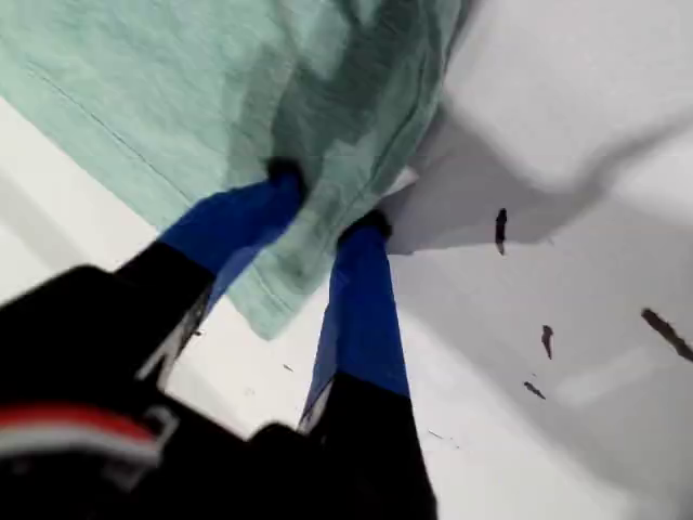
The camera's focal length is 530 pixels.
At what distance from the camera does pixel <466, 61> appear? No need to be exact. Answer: 11 cm.
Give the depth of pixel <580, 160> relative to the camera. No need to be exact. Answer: 11 cm.
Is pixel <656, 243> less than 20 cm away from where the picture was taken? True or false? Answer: True.
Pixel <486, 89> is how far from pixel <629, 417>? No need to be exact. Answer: 10 cm.
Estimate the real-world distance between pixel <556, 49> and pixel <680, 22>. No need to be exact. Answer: 2 cm.
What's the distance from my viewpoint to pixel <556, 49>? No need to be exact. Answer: 10 cm.
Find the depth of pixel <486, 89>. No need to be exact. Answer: 11 cm.
